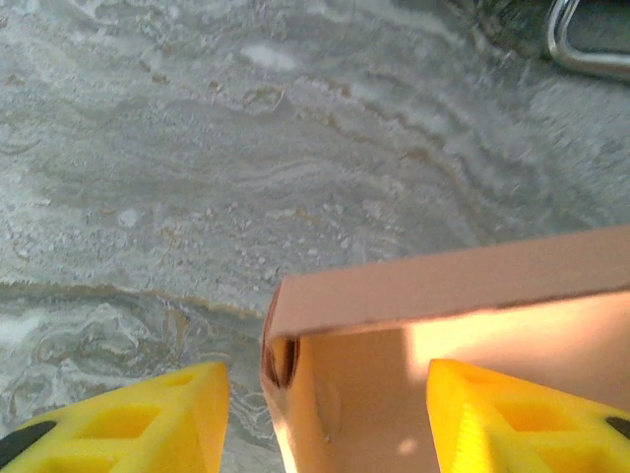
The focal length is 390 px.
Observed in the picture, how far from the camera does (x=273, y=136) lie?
19.9cm

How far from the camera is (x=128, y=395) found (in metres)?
0.073

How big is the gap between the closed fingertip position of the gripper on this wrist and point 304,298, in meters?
0.022

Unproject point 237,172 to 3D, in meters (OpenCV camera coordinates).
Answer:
(-0.042, -0.033, 0.197)

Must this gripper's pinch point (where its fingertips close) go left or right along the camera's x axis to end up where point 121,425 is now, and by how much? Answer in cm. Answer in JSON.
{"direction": "left", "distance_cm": 3.9}

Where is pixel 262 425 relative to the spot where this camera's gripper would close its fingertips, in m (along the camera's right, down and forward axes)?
(-0.026, 0.047, 0.074)

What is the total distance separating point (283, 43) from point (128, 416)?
0.198 m

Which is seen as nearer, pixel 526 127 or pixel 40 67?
pixel 526 127

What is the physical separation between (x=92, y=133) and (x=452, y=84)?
7.76 inches

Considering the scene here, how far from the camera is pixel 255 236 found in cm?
18.7

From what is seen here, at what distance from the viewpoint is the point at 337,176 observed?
0.617ft

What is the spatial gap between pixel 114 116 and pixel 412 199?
0.171 m

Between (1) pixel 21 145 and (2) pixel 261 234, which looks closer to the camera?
(2) pixel 261 234

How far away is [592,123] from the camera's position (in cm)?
17.6

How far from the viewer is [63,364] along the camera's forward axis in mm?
187

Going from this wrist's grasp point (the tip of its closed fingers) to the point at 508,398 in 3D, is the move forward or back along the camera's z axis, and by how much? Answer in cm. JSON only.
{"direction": "back", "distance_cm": 2.3}

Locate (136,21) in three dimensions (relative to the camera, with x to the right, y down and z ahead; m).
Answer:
(-0.111, -0.130, 0.231)

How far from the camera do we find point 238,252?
0.612 feet

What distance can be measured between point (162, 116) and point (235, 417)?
0.159 m

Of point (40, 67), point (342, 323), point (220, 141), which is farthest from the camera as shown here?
point (40, 67)

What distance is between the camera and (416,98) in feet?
0.628

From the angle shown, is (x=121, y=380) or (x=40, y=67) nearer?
(x=121, y=380)

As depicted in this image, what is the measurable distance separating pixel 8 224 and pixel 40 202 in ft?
0.071

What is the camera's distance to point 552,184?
17.2cm

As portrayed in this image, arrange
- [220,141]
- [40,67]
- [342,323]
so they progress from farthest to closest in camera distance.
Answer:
[40,67] > [220,141] > [342,323]

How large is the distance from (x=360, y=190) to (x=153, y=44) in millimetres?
154

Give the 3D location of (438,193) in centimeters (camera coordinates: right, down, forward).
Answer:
(5.5, -2.0, 17.9)
